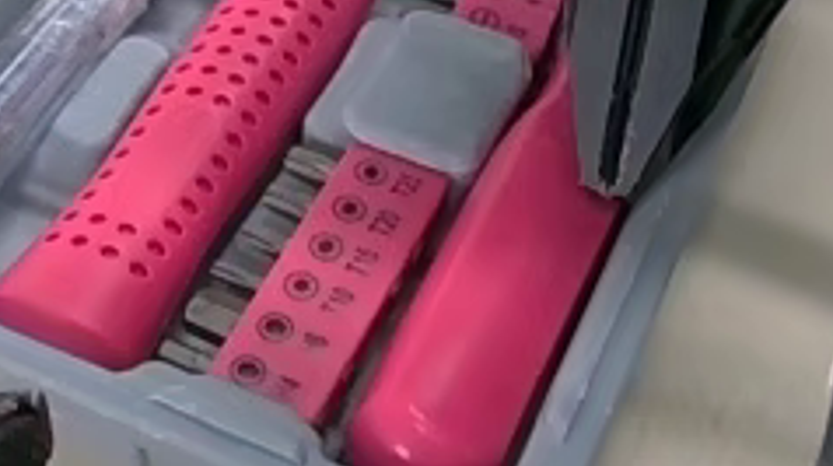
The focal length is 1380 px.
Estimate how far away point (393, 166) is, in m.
0.202
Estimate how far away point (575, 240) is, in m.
0.194
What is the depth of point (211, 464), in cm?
16.7
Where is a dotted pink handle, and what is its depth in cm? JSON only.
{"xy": [103, 282], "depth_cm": 18.2}
